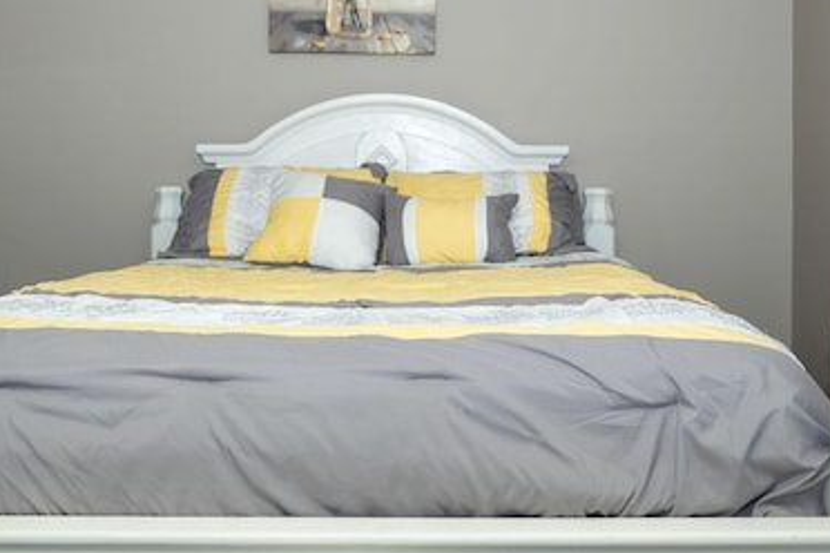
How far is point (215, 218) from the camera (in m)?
3.09
